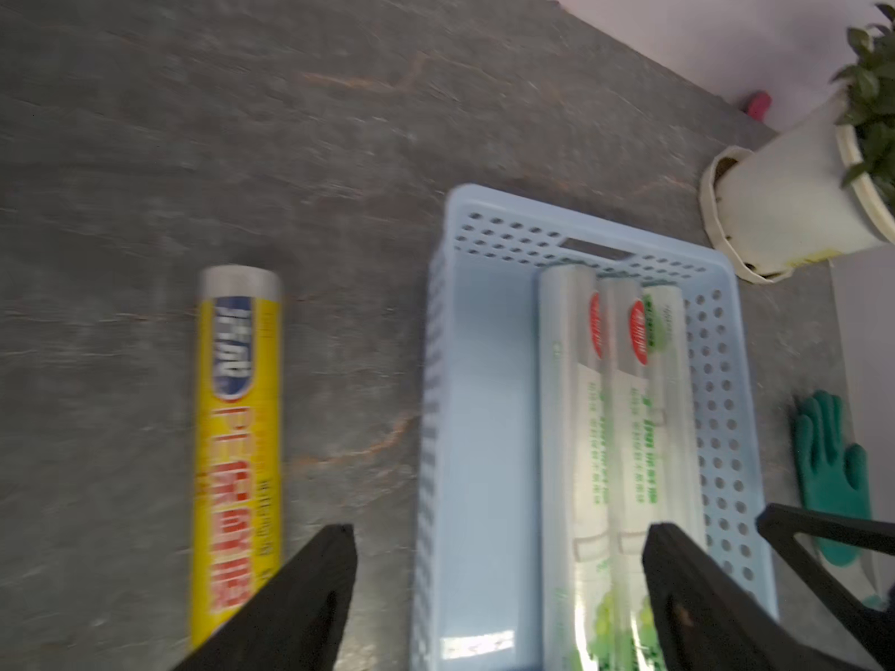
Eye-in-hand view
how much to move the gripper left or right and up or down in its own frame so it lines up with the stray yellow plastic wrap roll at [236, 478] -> Left by 0.133 metres; down by 0.066 metres
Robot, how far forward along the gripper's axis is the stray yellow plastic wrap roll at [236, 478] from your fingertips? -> 0.081 metres
